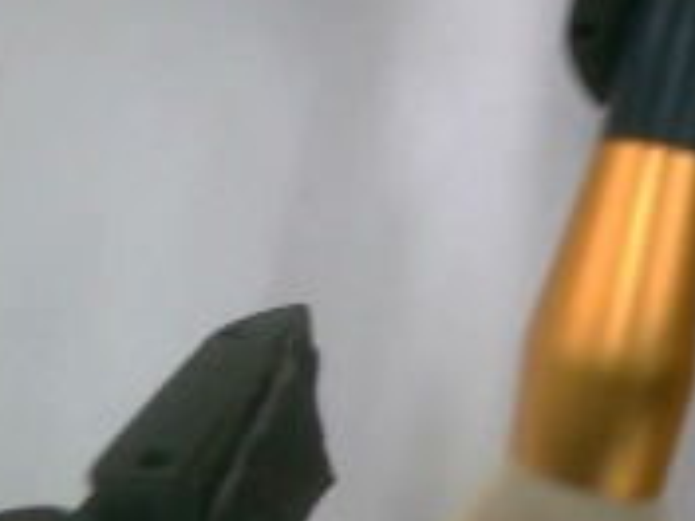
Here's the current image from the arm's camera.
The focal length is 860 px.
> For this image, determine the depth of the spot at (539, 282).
19.1 cm
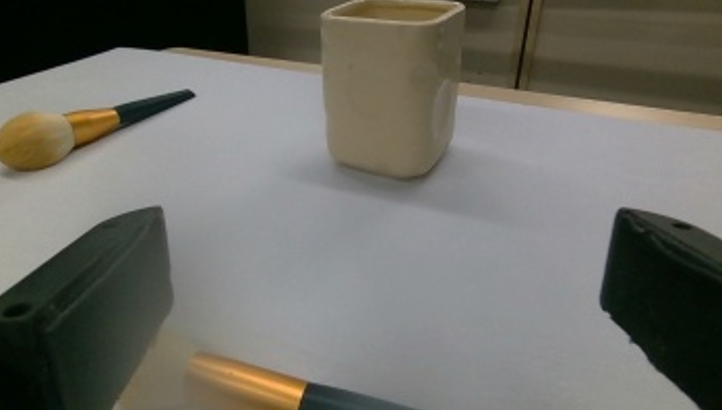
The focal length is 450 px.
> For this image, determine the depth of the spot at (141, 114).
42.1 cm
